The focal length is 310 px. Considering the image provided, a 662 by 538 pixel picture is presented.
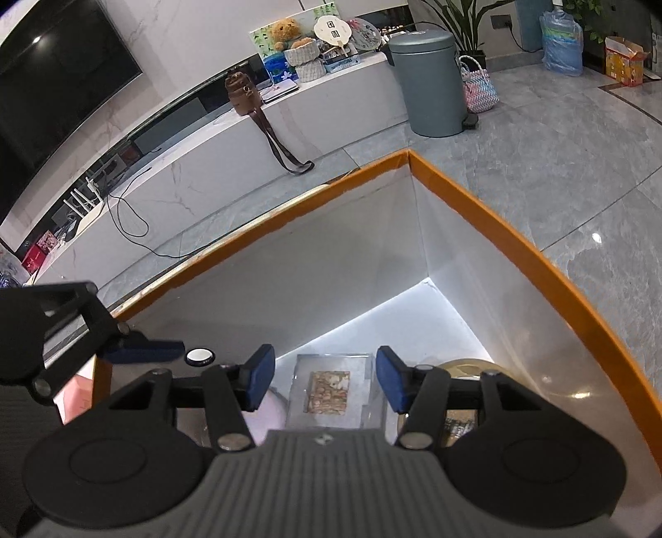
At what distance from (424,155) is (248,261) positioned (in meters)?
1.018

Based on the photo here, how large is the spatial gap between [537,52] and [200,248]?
2.224m

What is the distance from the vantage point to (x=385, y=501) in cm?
4.2

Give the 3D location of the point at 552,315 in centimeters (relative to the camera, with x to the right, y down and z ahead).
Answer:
(8.5, 1.4, 9.4)

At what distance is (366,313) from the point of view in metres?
0.230

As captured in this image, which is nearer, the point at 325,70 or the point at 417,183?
the point at 417,183

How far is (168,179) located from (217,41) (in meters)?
0.631

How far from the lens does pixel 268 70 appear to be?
3.619ft

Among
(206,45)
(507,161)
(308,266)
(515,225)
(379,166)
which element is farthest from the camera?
(206,45)

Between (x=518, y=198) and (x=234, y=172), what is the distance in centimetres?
102.6

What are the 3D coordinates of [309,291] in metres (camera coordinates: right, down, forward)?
(-0.011, 0.008, 0.195)

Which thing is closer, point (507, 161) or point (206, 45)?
point (507, 161)

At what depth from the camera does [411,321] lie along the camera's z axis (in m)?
0.214

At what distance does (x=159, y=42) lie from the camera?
2.831 ft

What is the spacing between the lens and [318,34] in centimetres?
97.5

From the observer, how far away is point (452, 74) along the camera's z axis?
838mm

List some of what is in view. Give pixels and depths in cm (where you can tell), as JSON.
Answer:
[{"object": "low white bench", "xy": [206, 165], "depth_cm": 110.4}, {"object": "grey bin", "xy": [430, 83], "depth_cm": 87.5}, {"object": "picture lid", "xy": [331, 391]}, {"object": "round gold tin", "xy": [467, 368]}]

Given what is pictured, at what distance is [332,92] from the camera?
3.378 feet
